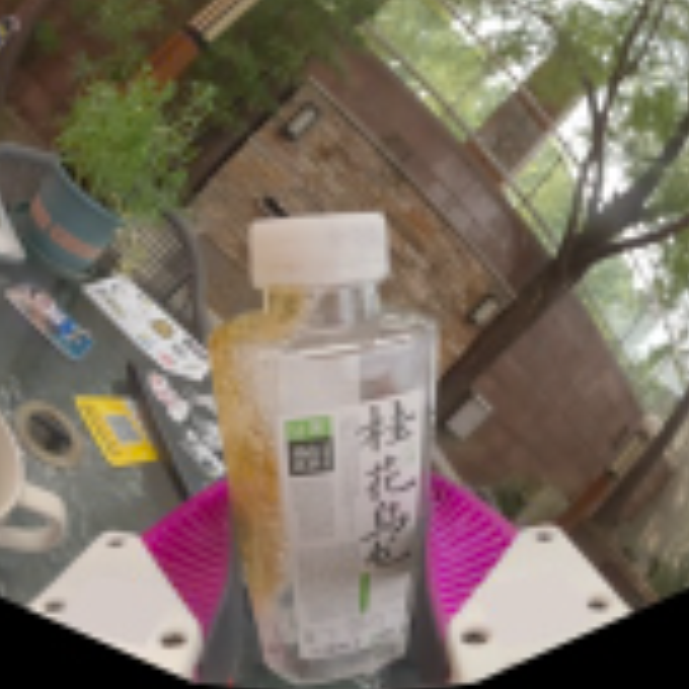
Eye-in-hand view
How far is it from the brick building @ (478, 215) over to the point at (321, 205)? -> roughly 1.34 metres
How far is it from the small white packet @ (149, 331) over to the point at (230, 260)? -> roughly 2.76 metres
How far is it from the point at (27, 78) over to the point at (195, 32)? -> roughly 1.39 metres
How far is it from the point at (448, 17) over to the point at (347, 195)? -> roughly 1.82 metres
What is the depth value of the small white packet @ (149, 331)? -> 0.60 metres, roughly.
